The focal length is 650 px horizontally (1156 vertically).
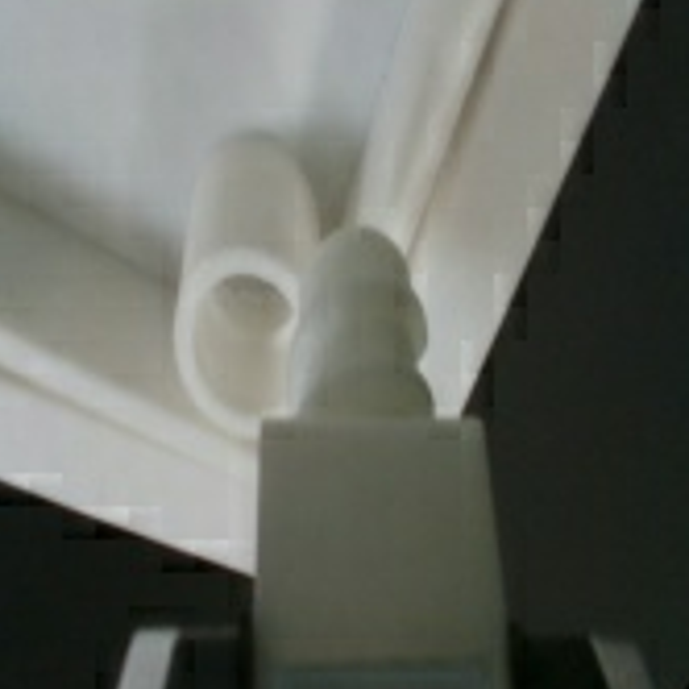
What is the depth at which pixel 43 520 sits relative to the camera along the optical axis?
20.7 centimetres

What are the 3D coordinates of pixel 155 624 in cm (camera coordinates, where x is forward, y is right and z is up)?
(23.1, -6.7, -5.6)

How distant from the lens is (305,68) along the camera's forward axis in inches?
5.90

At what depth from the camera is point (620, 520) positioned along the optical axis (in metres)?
0.215

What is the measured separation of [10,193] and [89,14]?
0.110 feet

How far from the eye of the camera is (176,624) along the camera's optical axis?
0.232 m

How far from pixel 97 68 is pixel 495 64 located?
0.088m

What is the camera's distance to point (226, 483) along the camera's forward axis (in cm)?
16.5

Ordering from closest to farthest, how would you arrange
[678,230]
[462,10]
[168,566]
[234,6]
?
1. [462,10]
2. [234,6]
3. [678,230]
4. [168,566]

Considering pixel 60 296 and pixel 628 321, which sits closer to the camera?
pixel 60 296

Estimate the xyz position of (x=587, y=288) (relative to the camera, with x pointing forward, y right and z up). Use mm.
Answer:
(178, 66, 9)

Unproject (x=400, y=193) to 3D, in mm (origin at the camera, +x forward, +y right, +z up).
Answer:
(132, 11, 17)

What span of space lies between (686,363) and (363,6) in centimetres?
11.4

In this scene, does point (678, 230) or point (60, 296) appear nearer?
point (60, 296)

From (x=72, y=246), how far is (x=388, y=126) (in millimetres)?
78

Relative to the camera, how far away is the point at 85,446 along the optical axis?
0.157 meters

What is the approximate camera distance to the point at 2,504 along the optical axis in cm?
20.4

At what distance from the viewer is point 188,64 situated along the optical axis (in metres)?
0.148

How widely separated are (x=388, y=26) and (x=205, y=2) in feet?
0.132

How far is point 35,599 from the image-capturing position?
0.223 m

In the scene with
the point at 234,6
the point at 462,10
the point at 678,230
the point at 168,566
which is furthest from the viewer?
the point at 168,566

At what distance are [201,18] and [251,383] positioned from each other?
48 mm

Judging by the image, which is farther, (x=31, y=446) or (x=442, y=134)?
(x=31, y=446)
